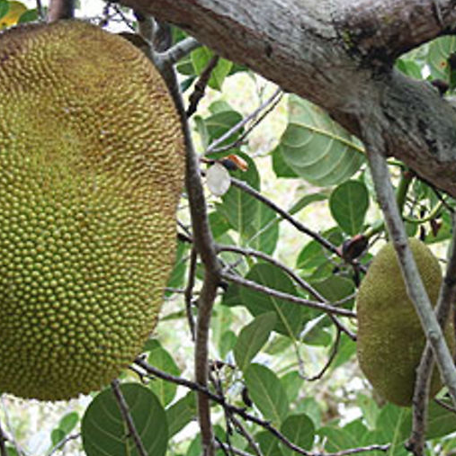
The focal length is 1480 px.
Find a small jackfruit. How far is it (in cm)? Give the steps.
Position in the image: (49, 210)
Endpoints: (28, 396), (74, 21)
Size in pixels = √((74 - 28)² + (396 - 21)²) = 378 px
Actual size ≈ 33.4 cm
Depth = focal length · actual size / size in pixels = 1480 · 33.4 / 378 = 130.8 cm
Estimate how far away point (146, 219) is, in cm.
133.2
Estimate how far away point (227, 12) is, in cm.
136.4
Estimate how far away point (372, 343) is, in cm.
177.5
